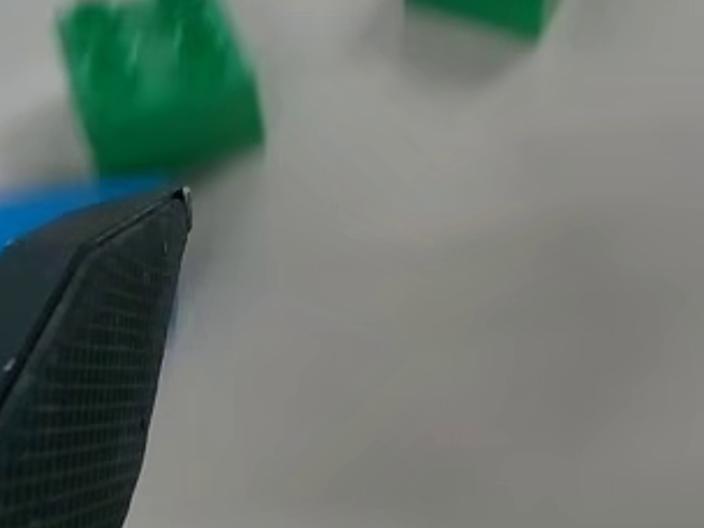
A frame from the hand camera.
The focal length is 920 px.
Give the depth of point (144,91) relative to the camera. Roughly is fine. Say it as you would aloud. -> sixteen centimetres
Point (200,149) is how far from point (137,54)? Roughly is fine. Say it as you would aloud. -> two centimetres
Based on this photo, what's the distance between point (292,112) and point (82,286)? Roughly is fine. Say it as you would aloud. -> eleven centimetres
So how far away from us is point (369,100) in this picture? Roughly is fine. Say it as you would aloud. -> eighteen centimetres
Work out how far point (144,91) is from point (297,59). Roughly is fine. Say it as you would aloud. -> four centimetres
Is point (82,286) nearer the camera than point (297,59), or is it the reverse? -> point (82,286)
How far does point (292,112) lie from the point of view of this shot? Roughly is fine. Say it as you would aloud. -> eighteen centimetres
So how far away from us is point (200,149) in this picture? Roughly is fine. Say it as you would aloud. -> seventeen centimetres
